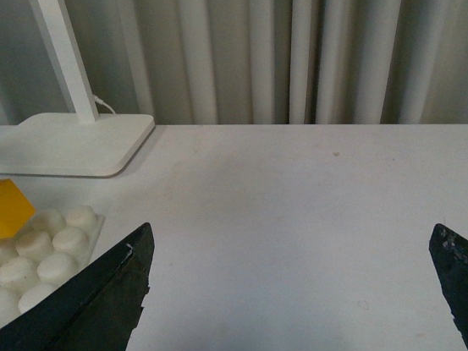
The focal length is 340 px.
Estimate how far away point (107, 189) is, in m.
0.411
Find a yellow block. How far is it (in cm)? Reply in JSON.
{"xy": [3, 204], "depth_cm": 25.3}
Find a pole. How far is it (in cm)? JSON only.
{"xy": [55, 34], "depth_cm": 46.2}
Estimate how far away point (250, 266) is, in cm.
30.7
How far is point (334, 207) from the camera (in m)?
0.375
